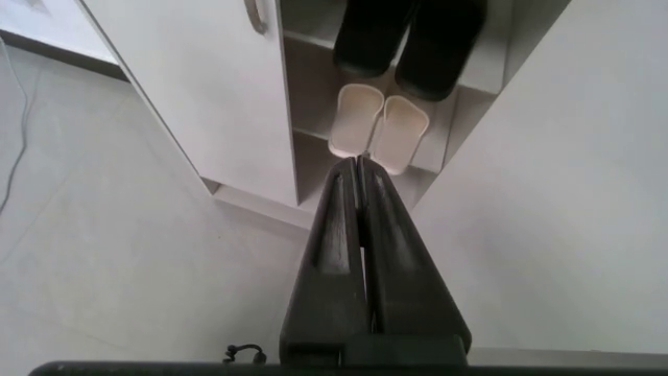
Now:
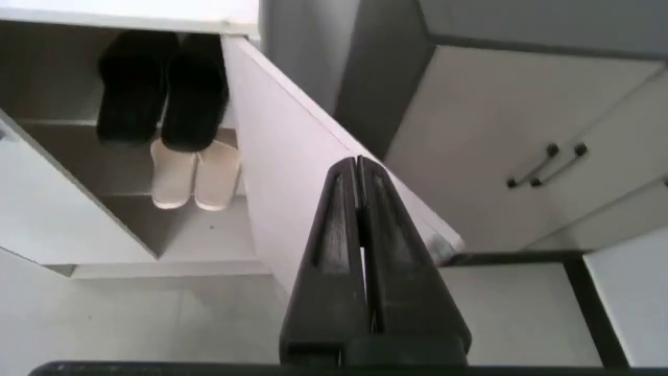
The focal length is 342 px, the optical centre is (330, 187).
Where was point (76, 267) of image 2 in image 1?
[221, 187]
